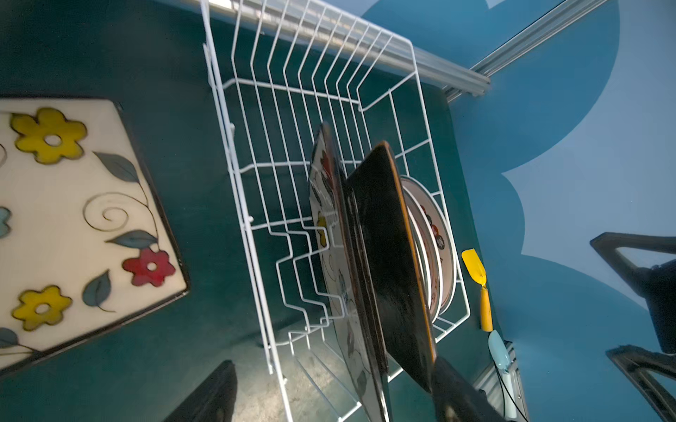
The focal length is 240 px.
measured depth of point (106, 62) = 260 mm
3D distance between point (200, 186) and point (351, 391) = 358 mm
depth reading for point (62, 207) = 215 mm
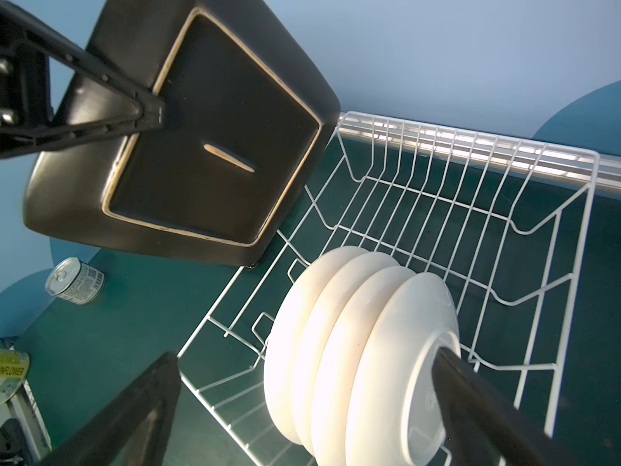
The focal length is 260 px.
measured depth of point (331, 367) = 214 mm
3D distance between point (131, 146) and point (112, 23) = 60 mm
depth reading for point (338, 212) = 490 mm
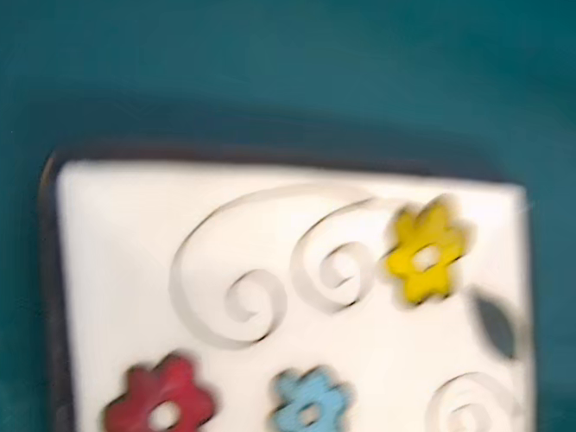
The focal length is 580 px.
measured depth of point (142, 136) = 234 mm
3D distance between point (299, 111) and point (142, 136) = 62 mm
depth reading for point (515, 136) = 305 mm
